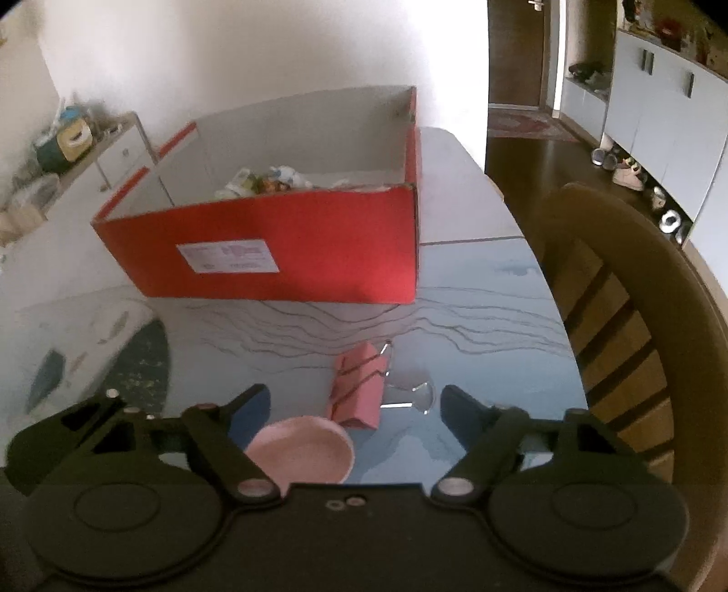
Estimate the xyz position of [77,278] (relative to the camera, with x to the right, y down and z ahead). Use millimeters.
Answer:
(-393, -44, 356)

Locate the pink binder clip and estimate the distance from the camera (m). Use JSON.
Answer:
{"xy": [357, 391], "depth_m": 0.188}

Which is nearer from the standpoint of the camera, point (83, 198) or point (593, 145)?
point (83, 198)

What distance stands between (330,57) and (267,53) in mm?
197

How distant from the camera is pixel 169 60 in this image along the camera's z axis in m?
0.76

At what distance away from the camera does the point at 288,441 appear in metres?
0.18

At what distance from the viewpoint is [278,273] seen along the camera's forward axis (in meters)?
0.24

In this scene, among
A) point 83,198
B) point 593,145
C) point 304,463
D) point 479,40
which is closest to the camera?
point 304,463

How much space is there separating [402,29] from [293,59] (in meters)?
0.35

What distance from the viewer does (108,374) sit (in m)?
0.25

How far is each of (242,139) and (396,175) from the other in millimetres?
188

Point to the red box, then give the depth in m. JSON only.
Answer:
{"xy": [291, 254], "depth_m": 0.217}

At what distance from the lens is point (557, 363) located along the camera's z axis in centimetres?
20.0

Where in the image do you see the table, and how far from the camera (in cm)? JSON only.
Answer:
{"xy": [478, 318], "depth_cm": 23.1}

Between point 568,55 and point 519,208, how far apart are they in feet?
5.22

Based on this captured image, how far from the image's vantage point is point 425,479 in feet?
0.56

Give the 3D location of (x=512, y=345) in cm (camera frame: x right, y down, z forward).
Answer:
(10.6, 2.4, 21.4)

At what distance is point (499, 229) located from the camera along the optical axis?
0.936 ft

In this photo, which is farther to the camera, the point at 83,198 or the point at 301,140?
the point at 83,198

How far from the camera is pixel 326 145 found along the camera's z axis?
34.9cm
